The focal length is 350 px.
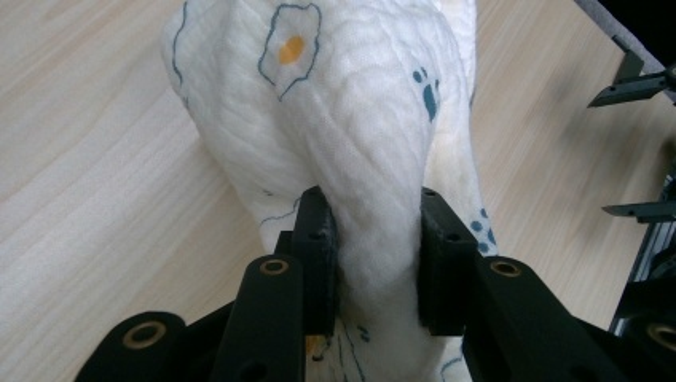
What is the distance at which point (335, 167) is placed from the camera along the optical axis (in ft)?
0.270

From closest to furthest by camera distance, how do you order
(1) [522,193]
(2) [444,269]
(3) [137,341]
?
1. (3) [137,341]
2. (2) [444,269]
3. (1) [522,193]

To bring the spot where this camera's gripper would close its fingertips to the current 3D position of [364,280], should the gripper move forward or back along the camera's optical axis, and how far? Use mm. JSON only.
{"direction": "back", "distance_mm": 30}

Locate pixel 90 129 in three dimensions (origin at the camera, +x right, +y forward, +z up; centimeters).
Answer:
(-13.3, 18.4, 3.3)

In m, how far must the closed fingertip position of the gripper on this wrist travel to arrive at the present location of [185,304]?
0.128

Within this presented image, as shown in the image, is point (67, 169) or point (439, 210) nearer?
point (439, 210)

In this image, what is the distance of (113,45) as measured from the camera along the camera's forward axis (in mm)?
193

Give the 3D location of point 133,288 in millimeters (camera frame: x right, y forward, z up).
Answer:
(-107, 179, -51)

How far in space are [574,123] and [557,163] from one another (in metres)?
0.045

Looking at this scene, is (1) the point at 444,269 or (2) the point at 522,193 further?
(2) the point at 522,193

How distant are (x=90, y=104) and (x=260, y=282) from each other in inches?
7.11

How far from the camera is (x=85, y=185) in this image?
7.06 inches

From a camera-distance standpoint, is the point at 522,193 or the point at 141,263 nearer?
the point at 141,263

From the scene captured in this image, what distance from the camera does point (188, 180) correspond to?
195mm

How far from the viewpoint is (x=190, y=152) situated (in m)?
0.198

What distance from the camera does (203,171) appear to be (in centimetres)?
19.8

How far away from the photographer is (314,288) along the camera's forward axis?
7.8cm

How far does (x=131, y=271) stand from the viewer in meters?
0.180

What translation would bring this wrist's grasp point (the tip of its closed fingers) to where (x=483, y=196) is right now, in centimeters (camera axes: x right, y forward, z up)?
(9.8, 14.1, 0.4)

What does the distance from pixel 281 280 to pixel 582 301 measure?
29.3cm

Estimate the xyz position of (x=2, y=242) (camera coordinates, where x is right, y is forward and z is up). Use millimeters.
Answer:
(-162, 166, -25)

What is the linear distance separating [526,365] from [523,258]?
0.773 ft

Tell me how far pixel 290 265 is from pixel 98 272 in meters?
0.156

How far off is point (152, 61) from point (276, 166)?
146mm

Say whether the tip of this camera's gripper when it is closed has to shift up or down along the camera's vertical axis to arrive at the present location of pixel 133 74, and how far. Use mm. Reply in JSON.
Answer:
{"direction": "up", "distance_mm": 74}

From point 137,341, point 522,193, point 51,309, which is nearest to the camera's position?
point 137,341

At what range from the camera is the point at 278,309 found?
59mm
